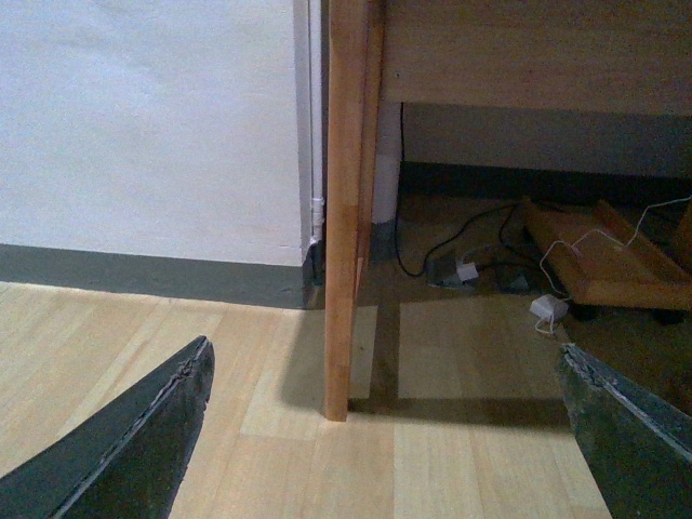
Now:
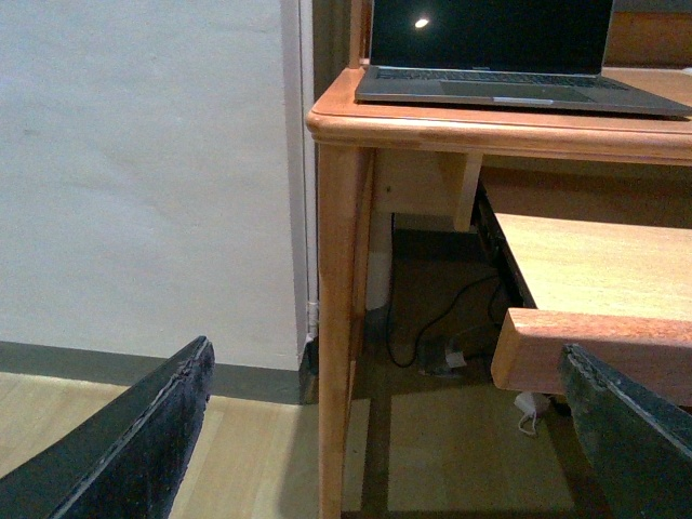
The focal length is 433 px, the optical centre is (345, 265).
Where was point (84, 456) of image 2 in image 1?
on the gripper
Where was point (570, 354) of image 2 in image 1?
on the gripper
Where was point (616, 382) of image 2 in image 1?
on the gripper
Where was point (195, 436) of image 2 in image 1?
on the gripper
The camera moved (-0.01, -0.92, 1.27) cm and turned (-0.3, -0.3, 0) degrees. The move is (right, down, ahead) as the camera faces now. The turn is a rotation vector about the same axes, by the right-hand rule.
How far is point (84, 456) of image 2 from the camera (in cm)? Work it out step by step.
Same point in image 1: it moves with the camera, so can't triangulate
Depth by eye ~ 6.4 cm
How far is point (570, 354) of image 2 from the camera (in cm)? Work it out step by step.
Same point in image 1: it moves with the camera, so can't triangulate
Depth by eye ~ 9.7 cm
